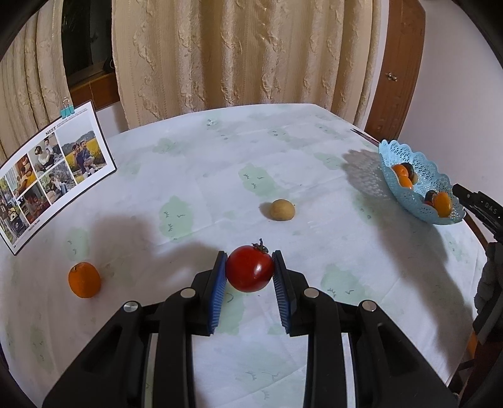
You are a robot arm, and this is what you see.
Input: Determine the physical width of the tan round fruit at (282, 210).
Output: That'd be about 1 inch.
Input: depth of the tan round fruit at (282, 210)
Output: It's about 8 inches away.
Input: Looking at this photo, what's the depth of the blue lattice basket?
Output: Approximately 12 inches.
